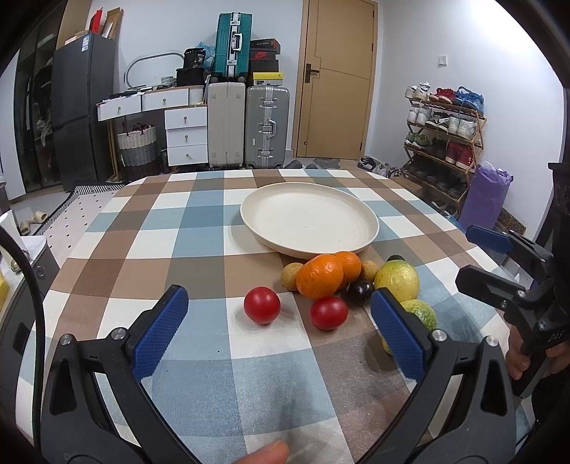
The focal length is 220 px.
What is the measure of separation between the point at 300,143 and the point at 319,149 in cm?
26.5

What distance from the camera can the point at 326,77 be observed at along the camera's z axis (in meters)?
2.104

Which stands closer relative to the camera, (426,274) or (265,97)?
(426,274)

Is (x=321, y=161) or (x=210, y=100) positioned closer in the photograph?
(x=210, y=100)

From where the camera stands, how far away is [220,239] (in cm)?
32.8

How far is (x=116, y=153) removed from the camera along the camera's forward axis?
167.9 cm

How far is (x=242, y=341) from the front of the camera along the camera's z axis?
0.190m

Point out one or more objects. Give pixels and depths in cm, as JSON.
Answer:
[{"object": "shoe rack", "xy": [441, 142], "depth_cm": 148.0}, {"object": "cream plate", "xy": [310, 223], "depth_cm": 37.1}, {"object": "checked tablecloth", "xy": [171, 228], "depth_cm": 33.9}]

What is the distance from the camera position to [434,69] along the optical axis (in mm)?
1362

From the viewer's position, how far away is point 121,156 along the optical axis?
1686 mm

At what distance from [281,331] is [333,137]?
270.8 centimetres

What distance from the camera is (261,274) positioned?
0.901 ft

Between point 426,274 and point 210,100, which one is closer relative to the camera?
point 426,274

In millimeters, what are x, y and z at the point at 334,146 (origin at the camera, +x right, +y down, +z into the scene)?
(699, -993, 2602)

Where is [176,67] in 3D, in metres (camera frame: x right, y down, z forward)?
(-1.050, -1.596, 1.625)

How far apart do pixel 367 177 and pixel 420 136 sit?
1.613 meters

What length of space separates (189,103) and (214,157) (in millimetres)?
568

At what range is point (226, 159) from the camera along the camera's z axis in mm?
1916
